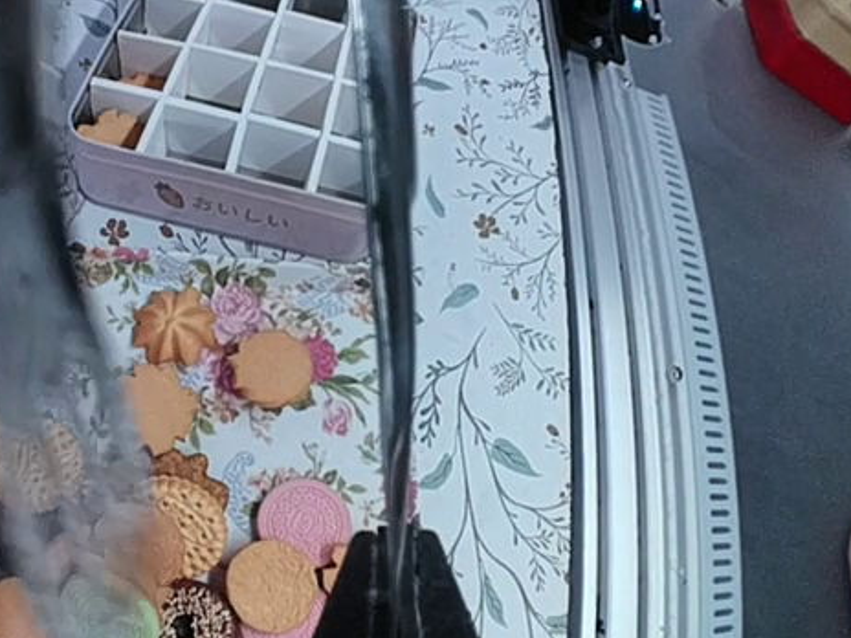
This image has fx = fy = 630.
Would it be wrong to say the gripper is to the right of the flower-shaped orange cookie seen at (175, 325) in the wrist camera image?
a) yes
b) no
Answer:
b
Coming at the flower-shaped orange cookie from the side nearest the gripper: is that from the right or left in the image?
a) left
b) right
Answer:
b
